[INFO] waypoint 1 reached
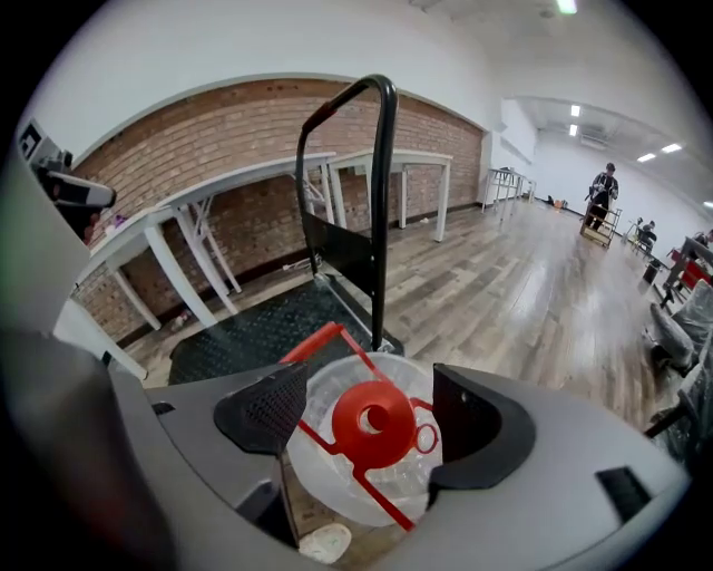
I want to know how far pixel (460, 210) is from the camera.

2.412 m

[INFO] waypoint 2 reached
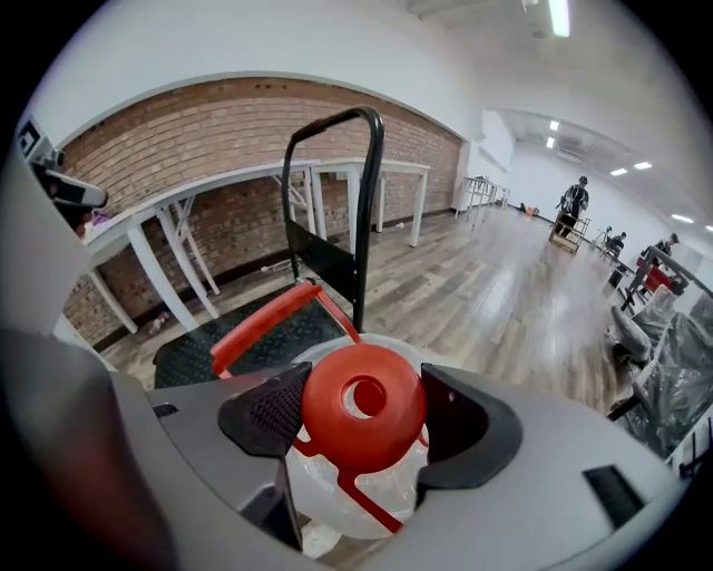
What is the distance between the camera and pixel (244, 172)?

0.503 m

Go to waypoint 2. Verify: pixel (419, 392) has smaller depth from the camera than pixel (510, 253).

Yes

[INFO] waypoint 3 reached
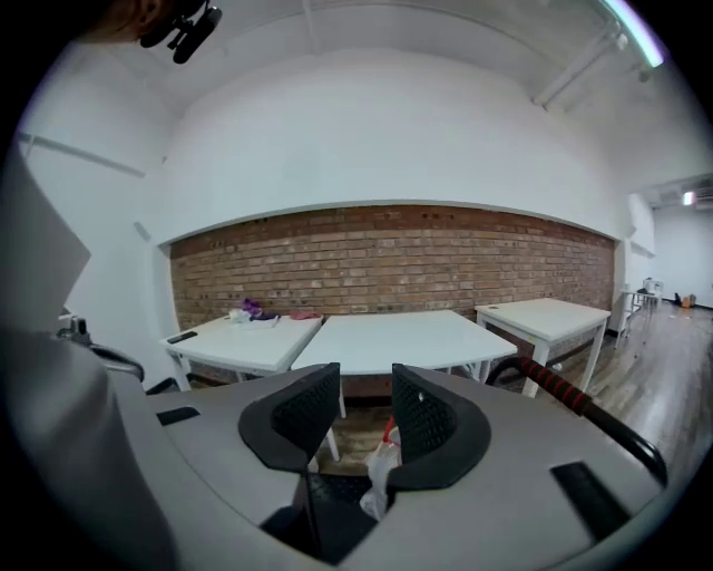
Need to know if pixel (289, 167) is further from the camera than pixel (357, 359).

Yes

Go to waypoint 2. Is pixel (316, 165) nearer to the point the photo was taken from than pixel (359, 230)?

No

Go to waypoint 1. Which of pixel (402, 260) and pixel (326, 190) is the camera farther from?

Pixel (402, 260)

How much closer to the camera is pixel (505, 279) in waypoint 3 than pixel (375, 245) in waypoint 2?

0.609 m

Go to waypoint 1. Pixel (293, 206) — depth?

1.169 m

